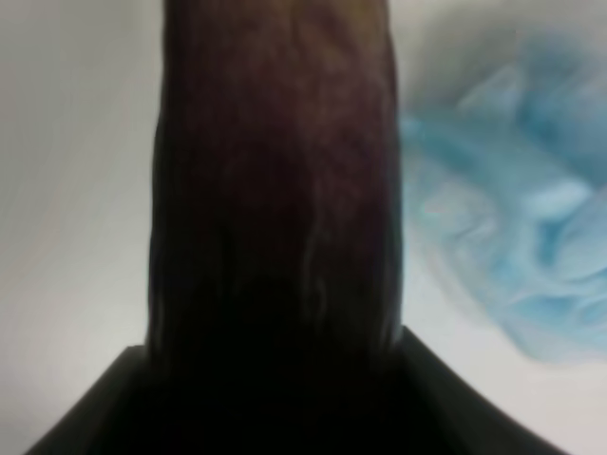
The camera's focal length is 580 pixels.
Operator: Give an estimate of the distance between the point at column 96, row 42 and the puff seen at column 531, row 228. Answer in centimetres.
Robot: 18.5cm
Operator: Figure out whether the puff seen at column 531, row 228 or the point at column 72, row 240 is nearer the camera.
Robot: The puff seen at column 531, row 228
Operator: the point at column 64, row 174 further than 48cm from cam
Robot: No
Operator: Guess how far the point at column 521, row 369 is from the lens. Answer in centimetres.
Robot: 34.0cm
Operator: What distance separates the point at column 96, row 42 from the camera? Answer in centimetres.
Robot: 24.4cm
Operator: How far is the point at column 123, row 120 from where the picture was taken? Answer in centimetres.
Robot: 25.4cm
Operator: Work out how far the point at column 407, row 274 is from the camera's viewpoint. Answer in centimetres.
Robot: 30.6cm
